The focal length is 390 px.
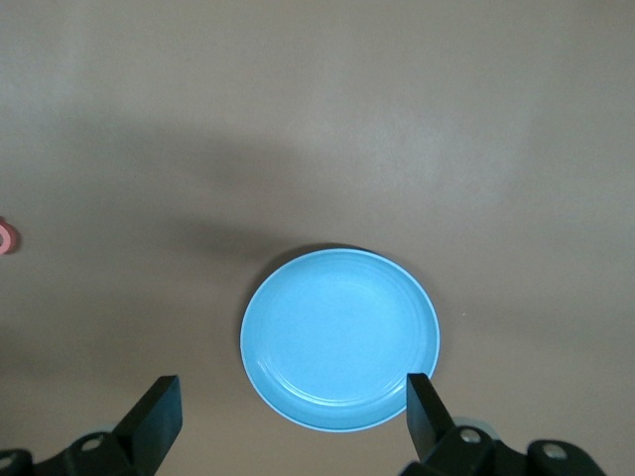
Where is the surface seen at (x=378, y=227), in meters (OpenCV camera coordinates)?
(0.058, -0.012, 0.382)

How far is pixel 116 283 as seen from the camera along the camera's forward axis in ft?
1.289

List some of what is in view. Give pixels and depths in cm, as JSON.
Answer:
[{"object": "blue plate", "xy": [339, 337], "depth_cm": 40.1}]

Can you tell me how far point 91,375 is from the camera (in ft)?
1.356

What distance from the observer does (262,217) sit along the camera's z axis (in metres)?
0.380

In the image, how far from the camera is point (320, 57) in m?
0.351

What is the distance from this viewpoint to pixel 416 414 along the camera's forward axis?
13.3 centimetres

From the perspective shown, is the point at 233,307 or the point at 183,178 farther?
the point at 233,307

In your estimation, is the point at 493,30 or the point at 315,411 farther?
the point at 315,411

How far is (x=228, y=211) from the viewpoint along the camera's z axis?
379 mm

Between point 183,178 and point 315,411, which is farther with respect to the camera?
point 315,411

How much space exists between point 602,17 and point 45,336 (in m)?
0.630

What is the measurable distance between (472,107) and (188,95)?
268 mm

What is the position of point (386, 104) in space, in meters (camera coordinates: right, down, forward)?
(0.063, -0.127, 0.360)

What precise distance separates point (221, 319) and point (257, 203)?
128 millimetres

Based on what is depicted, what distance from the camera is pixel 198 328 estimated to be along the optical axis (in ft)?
1.321

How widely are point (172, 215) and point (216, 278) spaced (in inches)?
3.01

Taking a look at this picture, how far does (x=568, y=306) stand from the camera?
399 mm
